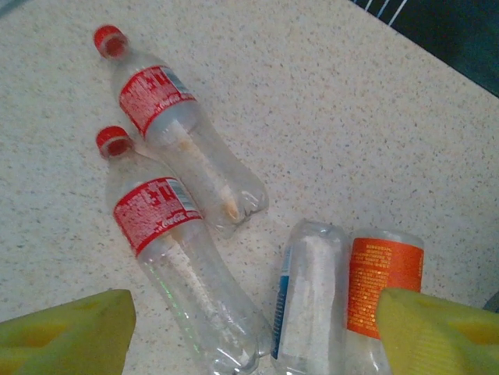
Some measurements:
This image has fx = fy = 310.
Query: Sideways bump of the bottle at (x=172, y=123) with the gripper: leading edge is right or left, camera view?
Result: Left.
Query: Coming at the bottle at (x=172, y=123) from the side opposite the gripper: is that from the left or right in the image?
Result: Left.
